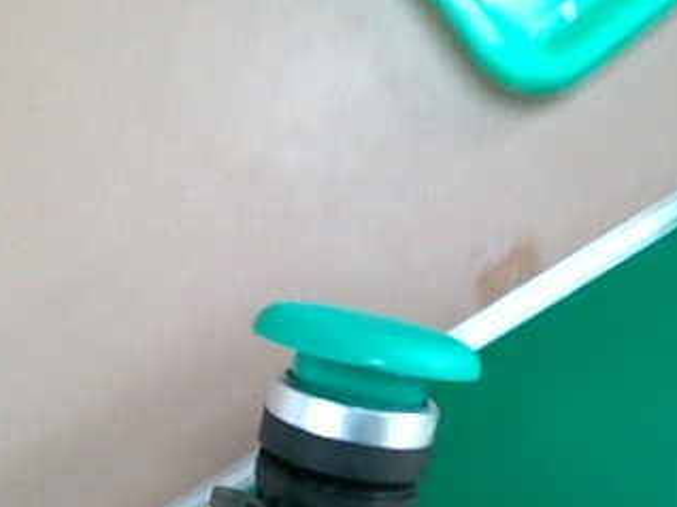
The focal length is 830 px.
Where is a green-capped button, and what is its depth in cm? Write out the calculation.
Location: (358, 358)
Opposite edges: (259, 336), (452, 381)
Apparent span = sqrt((452 - 259)**2 + (381 - 336)**2) = 198 px
Actual span ~ 3.5 cm
Depth = focal length * actual span / apparent span = 830 * 3.5 / 198 = 14.7 cm
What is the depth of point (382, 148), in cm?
32.9
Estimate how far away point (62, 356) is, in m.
0.337
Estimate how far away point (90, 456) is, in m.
0.343
